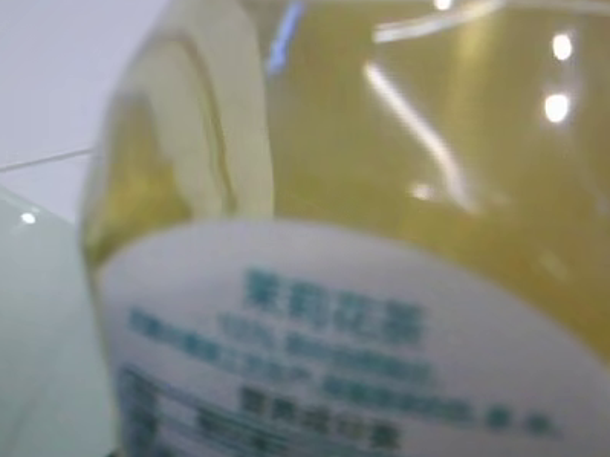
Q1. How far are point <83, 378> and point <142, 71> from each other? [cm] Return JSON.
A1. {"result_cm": 24.3}

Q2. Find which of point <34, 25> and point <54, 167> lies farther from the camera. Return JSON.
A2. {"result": "point <34, 25>"}

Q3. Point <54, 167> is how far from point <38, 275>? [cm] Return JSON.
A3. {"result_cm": 13.5}

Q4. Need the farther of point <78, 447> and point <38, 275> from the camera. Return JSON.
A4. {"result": "point <38, 275>"}

